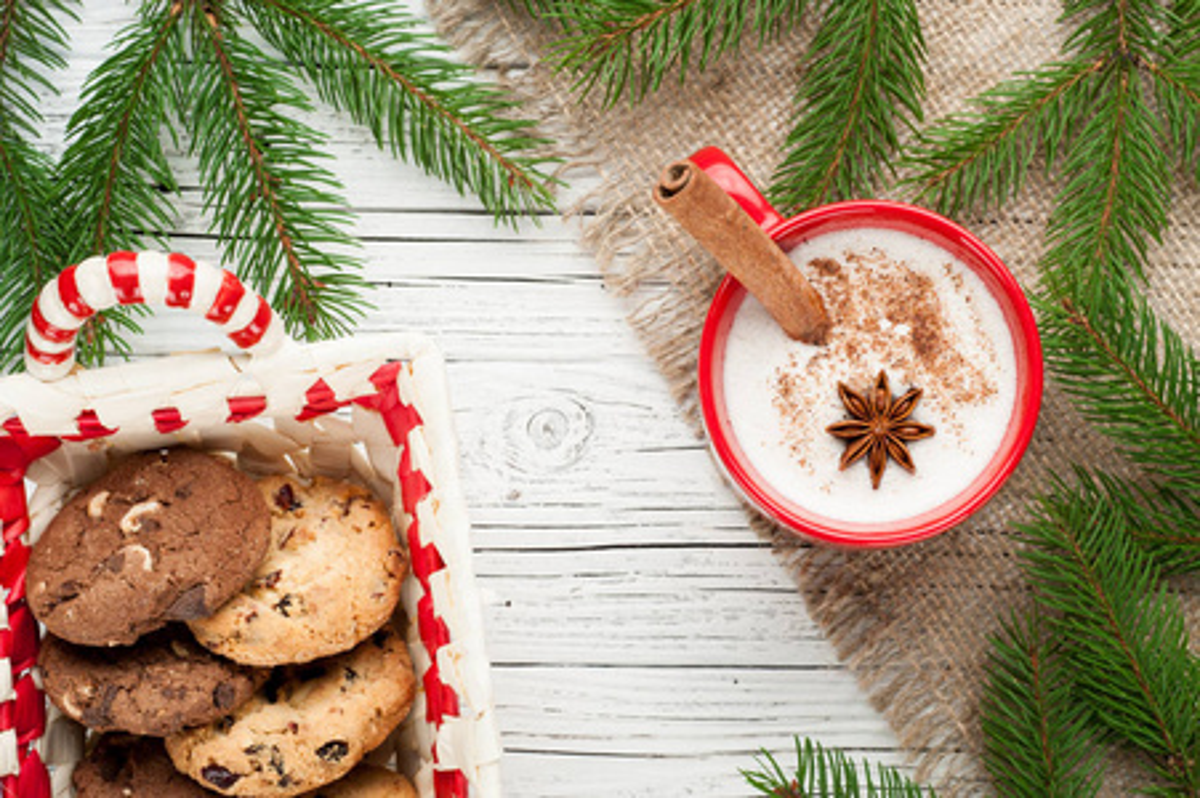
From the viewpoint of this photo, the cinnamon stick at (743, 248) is 44.8 cm away.
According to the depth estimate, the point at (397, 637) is 45.5 cm from the camera.
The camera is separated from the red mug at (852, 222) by 47.8 cm.
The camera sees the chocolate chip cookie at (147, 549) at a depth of 41.6 cm.
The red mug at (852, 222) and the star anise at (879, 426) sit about 5.6 cm from each other.
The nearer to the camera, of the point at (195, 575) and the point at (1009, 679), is the point at (195, 575).
